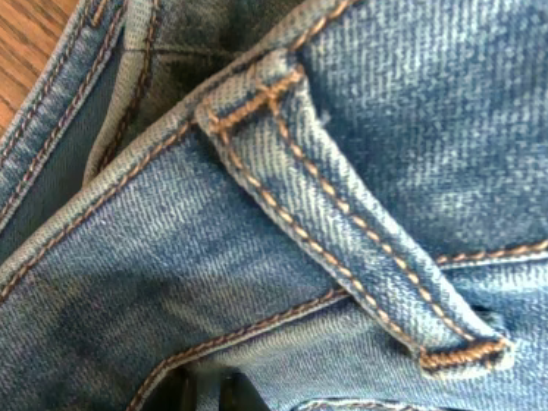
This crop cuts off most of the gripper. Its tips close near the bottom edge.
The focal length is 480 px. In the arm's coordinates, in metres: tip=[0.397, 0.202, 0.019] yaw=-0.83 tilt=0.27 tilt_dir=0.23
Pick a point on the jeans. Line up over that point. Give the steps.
Jeans: at (328, 190)
Where the gripper would land: (203, 383)
Offset right in the image ≈ 0.017 m
Offset up in the image ≈ 0.043 m
Image right, in the arm's axes = (cos(yaw), sin(yaw)) = (cos(-0.83), sin(-0.83)) = (0.675, -0.738)
Image up, in the arm's axes = (-sin(yaw), cos(yaw)) = (0.738, 0.675)
Move = offset right × image right + offset up × image up = 0.017 × (0.675, -0.738) + 0.043 × (0.738, 0.675) = (0.043, 0.016) m
Target = tip + move = (0.397, 0.202) + (0.043, 0.016) = (0.440, 0.218) m
Length of the move = √(0.043² + 0.016²) = 0.046 m
Lined up before the move (within 0.02 m)? 0.046 ≥ 0.02, so no
